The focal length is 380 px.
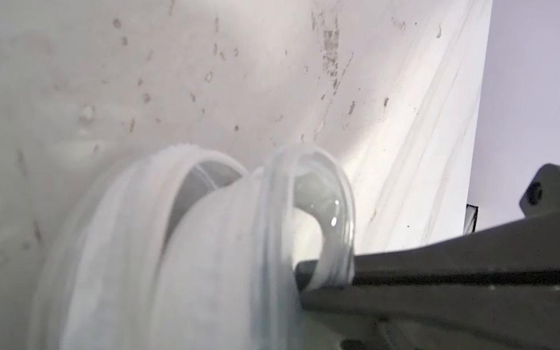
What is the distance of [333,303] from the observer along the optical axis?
0.10 meters

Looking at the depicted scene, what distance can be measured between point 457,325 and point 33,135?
0.10 metres

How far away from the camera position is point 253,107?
0.12m

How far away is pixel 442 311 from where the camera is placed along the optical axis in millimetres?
98

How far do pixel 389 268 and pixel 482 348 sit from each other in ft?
0.08

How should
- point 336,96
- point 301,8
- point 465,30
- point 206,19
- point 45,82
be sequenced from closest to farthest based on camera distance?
1. point 45,82
2. point 206,19
3. point 301,8
4. point 336,96
5. point 465,30

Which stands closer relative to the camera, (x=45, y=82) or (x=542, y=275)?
(x=45, y=82)

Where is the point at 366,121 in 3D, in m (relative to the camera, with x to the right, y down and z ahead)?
(0.043, -0.026, 0.196)

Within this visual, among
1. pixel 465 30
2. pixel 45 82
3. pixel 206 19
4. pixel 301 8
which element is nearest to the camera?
pixel 45 82

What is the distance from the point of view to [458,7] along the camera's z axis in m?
0.30

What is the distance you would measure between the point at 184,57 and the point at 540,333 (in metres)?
0.10

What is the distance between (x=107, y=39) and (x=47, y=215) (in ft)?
0.12

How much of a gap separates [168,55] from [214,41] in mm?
16

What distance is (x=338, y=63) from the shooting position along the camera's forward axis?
0.16m

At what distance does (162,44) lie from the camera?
8.7cm

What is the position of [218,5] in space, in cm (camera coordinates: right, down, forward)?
(-1.7, -4.2, 9.8)

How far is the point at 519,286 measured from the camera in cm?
10.4

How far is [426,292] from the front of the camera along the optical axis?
0.333 feet

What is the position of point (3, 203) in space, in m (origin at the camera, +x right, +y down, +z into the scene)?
(-0.050, 0.005, 0.068)

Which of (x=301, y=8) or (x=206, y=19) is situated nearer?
(x=206, y=19)

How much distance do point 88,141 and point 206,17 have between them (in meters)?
0.04

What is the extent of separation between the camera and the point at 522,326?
9.2 cm

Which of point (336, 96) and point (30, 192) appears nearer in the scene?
point (30, 192)
